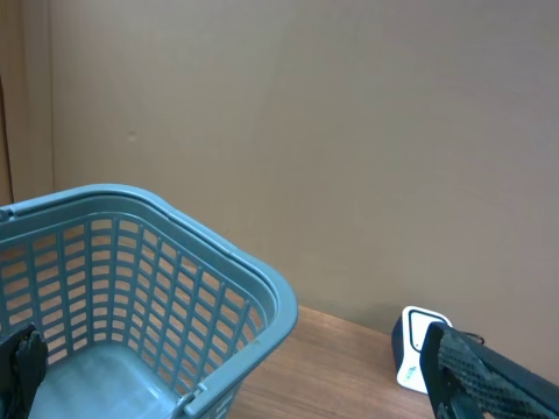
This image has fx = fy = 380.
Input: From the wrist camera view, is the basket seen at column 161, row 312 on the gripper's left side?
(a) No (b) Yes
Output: (b) Yes
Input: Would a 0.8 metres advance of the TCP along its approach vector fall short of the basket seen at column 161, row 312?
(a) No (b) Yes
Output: (a) No
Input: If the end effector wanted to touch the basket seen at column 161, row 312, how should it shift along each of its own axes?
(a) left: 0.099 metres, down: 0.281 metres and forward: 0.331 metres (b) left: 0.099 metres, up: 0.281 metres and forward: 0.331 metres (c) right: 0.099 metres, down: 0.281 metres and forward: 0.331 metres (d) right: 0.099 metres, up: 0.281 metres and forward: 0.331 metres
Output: (a) left: 0.099 metres, down: 0.281 metres and forward: 0.331 metres
